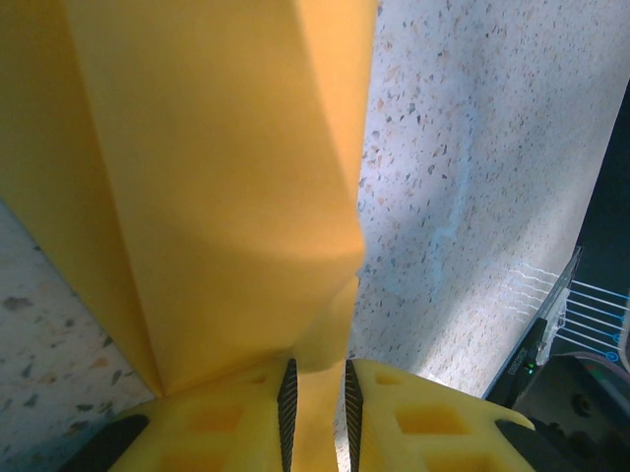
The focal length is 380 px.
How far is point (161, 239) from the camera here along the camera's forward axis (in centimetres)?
6.1

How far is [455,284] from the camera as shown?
17.9 centimetres

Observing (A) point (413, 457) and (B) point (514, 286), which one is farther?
(B) point (514, 286)

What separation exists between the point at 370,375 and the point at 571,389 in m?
0.081

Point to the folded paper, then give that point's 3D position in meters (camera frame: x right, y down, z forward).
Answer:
(218, 177), at (-0.017, -0.010, 0.065)

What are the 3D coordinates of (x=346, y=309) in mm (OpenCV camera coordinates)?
(9, 21, 108)

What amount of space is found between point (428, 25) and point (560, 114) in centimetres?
18.9

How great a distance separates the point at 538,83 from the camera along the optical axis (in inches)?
7.35

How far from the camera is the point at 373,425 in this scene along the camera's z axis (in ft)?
0.203

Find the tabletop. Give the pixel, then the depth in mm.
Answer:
(472,147), 147 mm

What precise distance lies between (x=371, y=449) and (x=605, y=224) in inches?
25.81

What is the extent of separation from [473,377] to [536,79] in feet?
0.659

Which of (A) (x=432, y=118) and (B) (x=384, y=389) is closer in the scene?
(B) (x=384, y=389)

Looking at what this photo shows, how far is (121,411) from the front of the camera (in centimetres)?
6.5

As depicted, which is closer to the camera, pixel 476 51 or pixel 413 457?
pixel 413 457

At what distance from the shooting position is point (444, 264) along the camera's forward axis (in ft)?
0.528

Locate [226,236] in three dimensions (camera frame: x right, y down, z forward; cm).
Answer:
(-1.6, 0.0, 7.0)

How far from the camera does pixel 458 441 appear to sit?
0.188 feet

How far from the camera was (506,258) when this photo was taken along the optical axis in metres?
0.243
